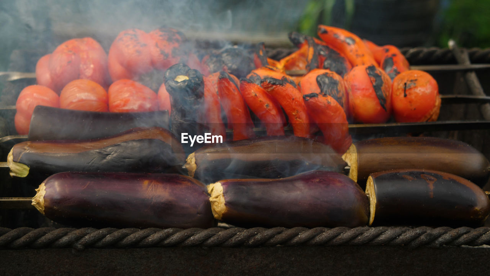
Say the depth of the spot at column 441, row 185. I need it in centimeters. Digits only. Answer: 45.4
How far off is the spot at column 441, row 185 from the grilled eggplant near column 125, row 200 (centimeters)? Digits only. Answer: 32.3
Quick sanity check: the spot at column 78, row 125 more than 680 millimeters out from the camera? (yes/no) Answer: no
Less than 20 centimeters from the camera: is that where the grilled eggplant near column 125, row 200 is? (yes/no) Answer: no
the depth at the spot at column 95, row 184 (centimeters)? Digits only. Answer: 43.5
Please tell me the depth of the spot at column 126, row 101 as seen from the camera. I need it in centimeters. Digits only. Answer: 54.9
